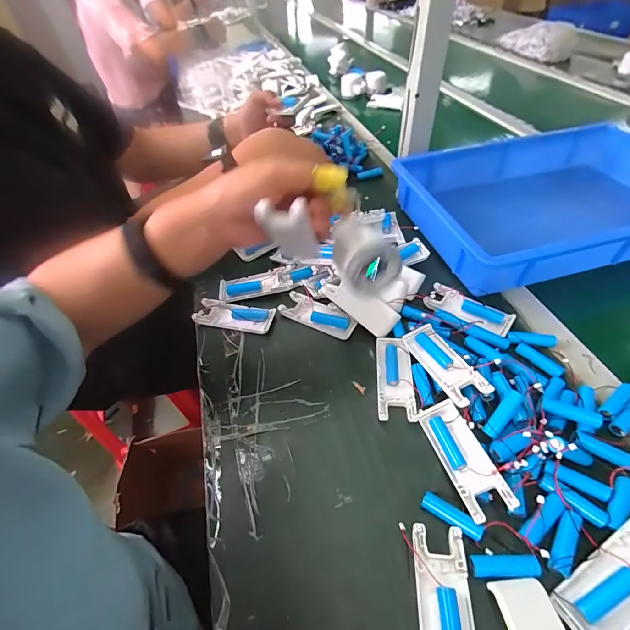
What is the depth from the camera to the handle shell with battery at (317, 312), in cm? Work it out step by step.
Opposite edges: (278, 306), (351, 335)
Actual span across the line of sight: about 10.4 cm
Span in the image = sqrt((351 - 278)^2 + (335 - 306)^2) = 79 px
Focal length: about 350 px
Distance = focal length * actual span / span in the image = 350 * 10.4 / 79 = 46.1 cm
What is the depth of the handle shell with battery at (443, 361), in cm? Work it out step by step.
Opposite edges: (419, 327), (489, 396)
Actual span across the line of sight: about 10.9 cm
Span in the image = sqrt((489 - 419)^2 + (396 - 327)^2) = 98 px
Distance = focal length * actual span / span in the image = 350 * 10.9 / 98 = 38.9 cm
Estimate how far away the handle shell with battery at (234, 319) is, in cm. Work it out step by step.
Opposite edges: (194, 314), (271, 325)
Actual span across the line of sight: about 10.7 cm
Span in the image = sqrt((271 - 194)^2 + (325 - 314)^2) = 78 px
Distance = focal length * actual span / span in the image = 350 * 10.7 / 78 = 48.0 cm
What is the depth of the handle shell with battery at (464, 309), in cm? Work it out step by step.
Opposite edges: (429, 293), (512, 326)
Actual span across the line of sight: about 11.4 cm
Span in the image = sqrt((512 - 429)^2 + (326 - 293)^2) = 89 px
Distance = focal length * actual span / span in the image = 350 * 11.4 / 89 = 44.8 cm
